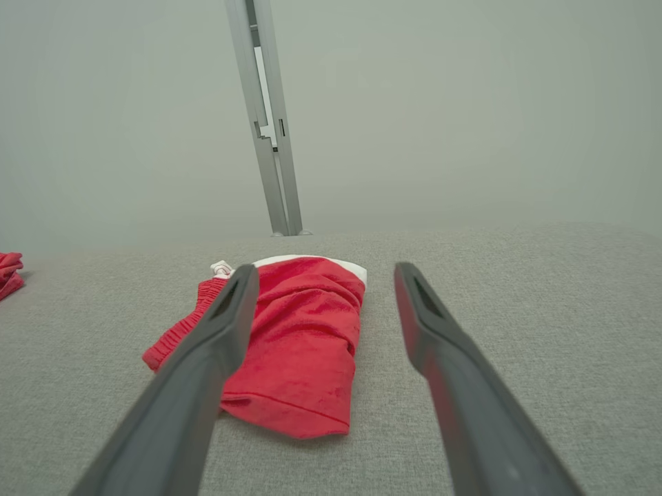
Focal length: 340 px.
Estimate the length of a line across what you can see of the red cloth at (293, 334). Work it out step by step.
True span ≈ 13.8 cm
Endpoints: (283, 433), (302, 257)
Apparent span = √((302 - 283)² + (433 - 257)²) = 177 px
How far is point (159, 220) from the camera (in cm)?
86.6
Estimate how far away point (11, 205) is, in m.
0.898
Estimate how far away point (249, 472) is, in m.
0.208
